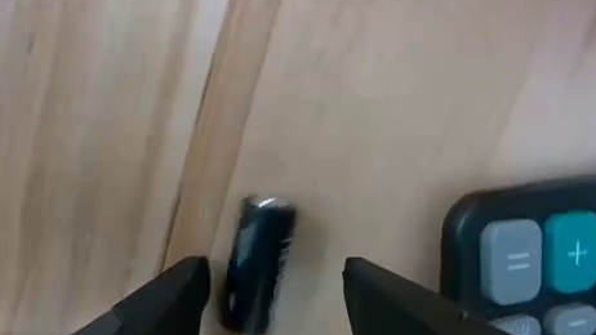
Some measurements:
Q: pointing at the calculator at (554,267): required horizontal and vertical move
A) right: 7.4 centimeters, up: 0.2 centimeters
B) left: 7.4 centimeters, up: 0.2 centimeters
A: A) right: 7.4 centimeters, up: 0.2 centimeters
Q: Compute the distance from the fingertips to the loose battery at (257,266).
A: 1.1 centimeters
